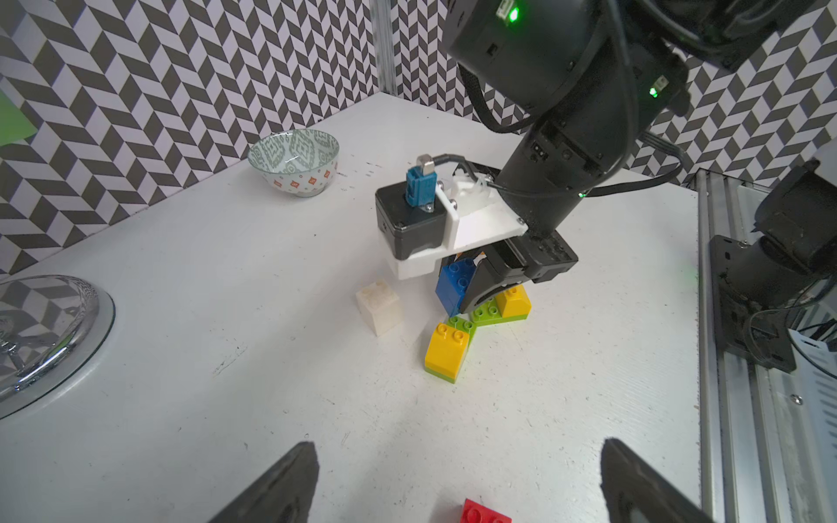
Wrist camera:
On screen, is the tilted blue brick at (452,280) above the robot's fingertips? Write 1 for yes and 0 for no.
1
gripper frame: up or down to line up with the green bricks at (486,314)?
Down
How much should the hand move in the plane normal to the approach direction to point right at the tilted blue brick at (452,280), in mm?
11 mm to the right / 34 mm down
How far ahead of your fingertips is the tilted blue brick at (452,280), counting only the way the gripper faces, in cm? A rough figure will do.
17 cm
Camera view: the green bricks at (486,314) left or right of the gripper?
Right
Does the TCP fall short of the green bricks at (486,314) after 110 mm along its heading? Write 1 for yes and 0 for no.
1
